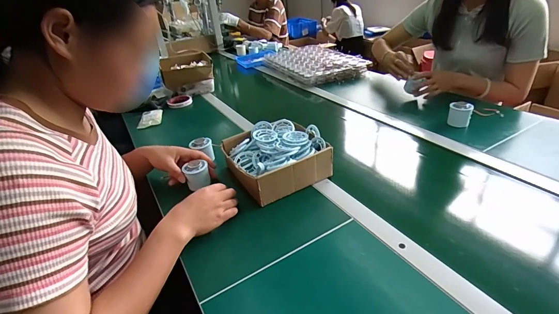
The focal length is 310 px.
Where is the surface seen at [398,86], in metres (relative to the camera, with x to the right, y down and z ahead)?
(0.528, -0.314, 1.362)

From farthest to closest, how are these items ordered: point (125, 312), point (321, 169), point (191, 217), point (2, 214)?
point (321, 169), point (191, 217), point (125, 312), point (2, 214)

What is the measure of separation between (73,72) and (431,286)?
1.929 feet

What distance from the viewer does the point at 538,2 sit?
0.878 m

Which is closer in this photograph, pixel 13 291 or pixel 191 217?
pixel 13 291

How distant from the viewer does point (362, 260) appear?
0.483 metres

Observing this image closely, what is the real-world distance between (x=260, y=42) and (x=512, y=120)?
5.186 feet

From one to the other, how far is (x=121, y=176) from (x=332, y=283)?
0.414 meters

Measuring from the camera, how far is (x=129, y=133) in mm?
1042

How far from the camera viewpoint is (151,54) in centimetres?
47.0

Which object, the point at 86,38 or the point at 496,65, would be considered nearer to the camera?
the point at 86,38

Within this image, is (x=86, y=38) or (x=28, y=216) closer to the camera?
(x=28, y=216)

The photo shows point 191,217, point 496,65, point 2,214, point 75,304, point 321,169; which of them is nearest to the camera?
point 2,214

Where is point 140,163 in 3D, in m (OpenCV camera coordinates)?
(-0.323, 0.015, 0.710)

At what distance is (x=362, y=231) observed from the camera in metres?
0.531

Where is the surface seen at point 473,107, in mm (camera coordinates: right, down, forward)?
(522, -133, 823)

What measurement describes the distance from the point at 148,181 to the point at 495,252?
0.718m

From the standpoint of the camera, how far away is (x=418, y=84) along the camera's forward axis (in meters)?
1.023

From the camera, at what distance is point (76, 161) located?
41.8 centimetres

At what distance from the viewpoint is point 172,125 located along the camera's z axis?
3.740 ft

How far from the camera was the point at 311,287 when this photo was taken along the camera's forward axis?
0.460 metres

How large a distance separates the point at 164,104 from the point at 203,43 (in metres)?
1.082

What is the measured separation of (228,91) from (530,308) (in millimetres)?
2721
